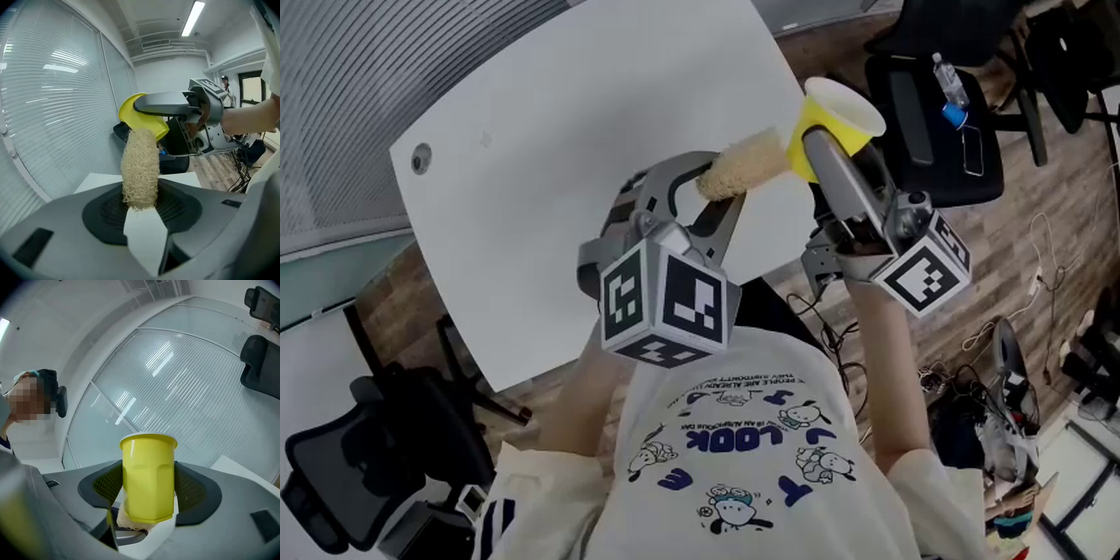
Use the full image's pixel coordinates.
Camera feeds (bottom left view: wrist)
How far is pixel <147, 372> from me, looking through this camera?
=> Looks like 67.2cm.
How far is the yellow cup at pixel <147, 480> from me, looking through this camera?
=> Looks like 5.9cm.
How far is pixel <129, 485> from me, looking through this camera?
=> Looks like 6.5cm.
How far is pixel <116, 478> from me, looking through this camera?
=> Looks like 7.3cm.
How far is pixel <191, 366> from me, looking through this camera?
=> Looks like 50.2cm.
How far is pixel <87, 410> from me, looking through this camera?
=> Looks like 100.7cm.
